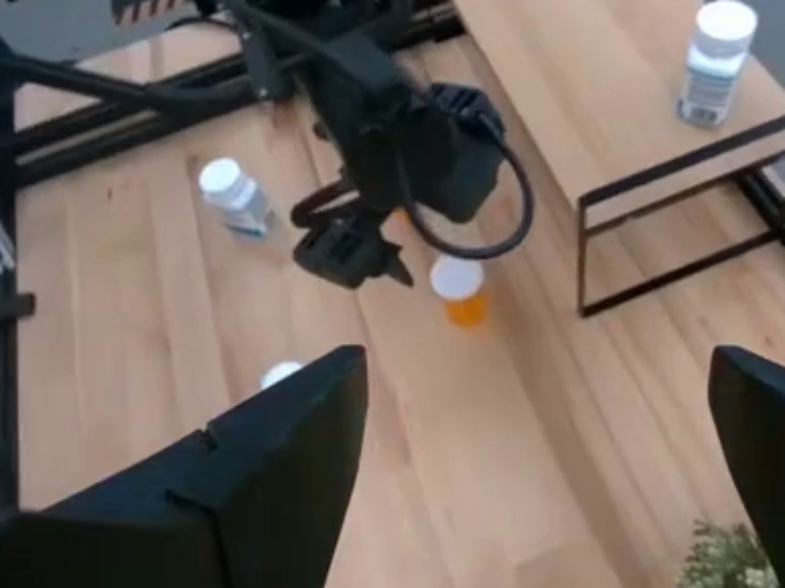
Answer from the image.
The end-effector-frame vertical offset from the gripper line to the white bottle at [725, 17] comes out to 5.2 centimeters up.
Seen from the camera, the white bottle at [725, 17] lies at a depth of 44.6 centimeters.
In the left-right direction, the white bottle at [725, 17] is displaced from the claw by 15.3 centimeters to the right.
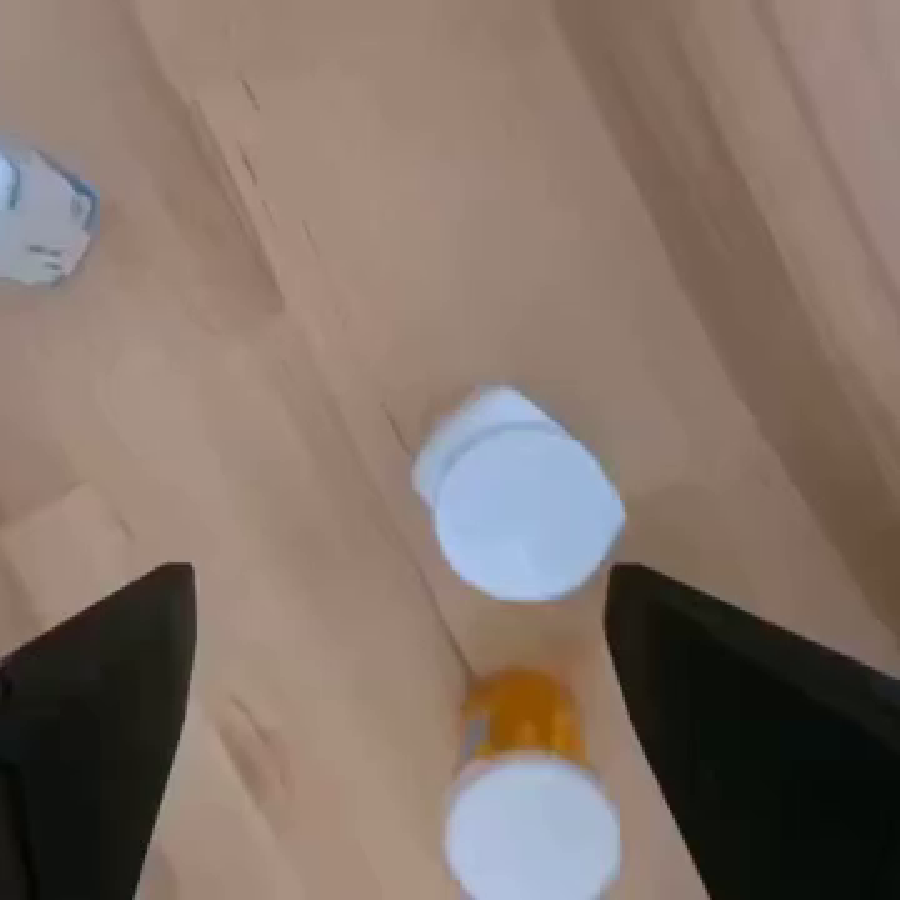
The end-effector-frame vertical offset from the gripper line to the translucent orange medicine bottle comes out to 10.4 centimeters down.
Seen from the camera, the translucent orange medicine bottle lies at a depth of 20.7 centimeters.
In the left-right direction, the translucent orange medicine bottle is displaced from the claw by 4.0 centimeters to the right.
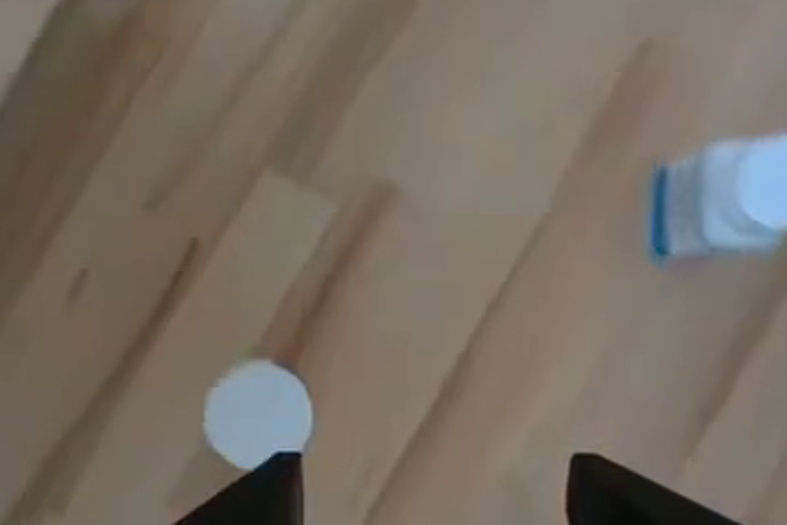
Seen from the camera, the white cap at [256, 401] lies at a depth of 29.3 centimeters.
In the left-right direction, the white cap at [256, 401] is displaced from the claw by 6.2 centimeters to the left.
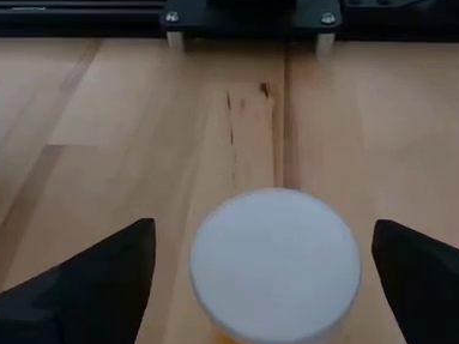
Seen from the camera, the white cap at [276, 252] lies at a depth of 10.2 centimeters.
